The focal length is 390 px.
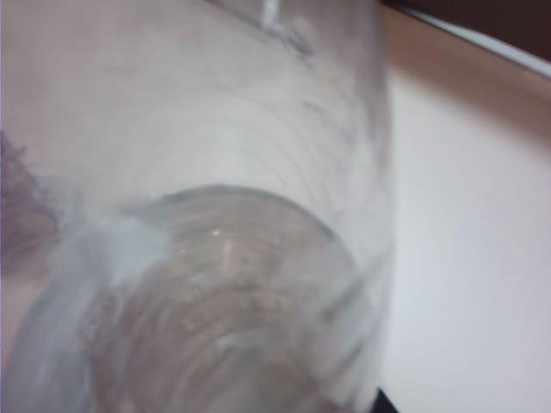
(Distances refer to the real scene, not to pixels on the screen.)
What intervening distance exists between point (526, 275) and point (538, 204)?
0.255 feet

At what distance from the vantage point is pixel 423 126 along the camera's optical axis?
0.409 meters

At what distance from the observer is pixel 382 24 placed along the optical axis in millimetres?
493

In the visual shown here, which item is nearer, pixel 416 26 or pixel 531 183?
pixel 531 183

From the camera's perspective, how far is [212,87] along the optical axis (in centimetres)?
52.2

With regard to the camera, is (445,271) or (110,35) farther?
(110,35)

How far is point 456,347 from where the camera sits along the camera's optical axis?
298 mm

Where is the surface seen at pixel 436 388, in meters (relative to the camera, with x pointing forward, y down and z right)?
(0.283, 0.132, 0.112)

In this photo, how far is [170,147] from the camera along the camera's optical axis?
1.505 ft

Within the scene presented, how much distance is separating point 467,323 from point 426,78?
0.274 meters

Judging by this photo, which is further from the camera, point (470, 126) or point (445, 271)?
point (470, 126)

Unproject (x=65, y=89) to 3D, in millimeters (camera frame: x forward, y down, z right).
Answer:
(469, -139, -257)

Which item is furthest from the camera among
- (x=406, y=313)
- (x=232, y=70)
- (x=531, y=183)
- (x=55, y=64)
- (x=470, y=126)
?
(x=232, y=70)

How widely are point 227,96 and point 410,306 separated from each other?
0.352 m

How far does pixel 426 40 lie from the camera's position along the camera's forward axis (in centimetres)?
48.0

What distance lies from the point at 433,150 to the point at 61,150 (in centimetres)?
39.4

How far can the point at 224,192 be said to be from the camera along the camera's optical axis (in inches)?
17.88

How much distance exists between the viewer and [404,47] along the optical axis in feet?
1.548

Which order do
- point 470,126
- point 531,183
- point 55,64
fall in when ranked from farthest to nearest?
point 55,64, point 470,126, point 531,183

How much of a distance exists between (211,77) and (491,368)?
452mm

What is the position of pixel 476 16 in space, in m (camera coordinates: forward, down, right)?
(0.448, -0.215, 0.224)

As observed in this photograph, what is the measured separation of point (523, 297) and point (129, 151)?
0.411 metres

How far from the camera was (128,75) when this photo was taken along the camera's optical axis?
1.624 feet
